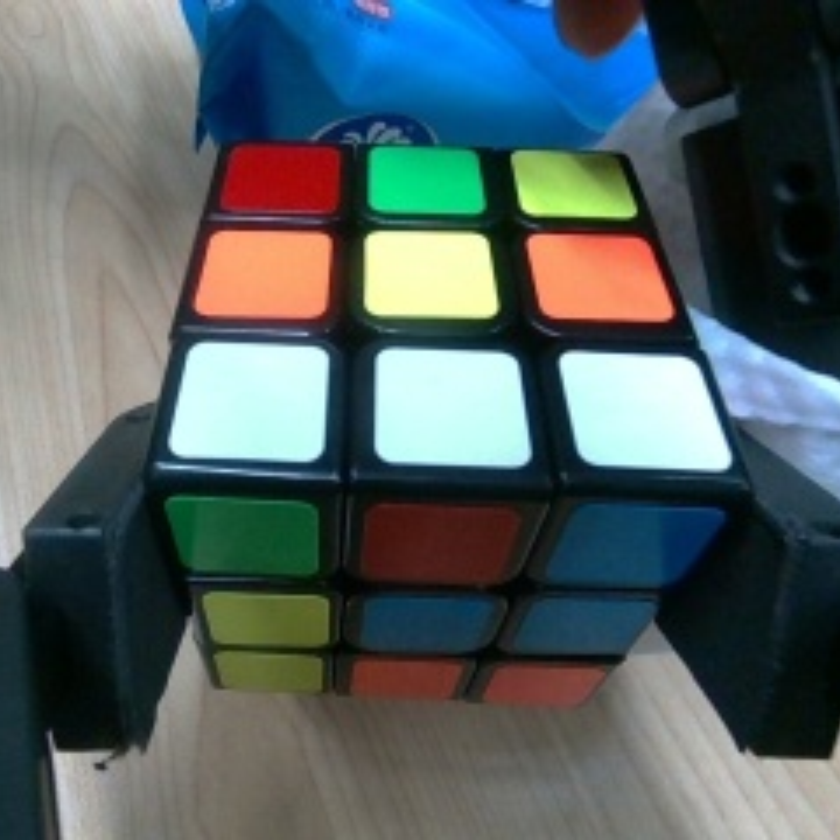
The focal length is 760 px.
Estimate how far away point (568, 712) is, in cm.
16.2
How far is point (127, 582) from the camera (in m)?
0.068
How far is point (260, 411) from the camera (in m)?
0.072
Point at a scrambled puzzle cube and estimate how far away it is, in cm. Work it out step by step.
Position in the image: (446, 463)
Opposite edges: (160, 415), (731, 434)
Span in pixels = √((731 − 160)² + (434 − 415)²) = 571 px
True span ≈ 5.4 cm
Depth = focal length × true span / span in pixels = 760 × 5.4 / 571 = 7.2 cm
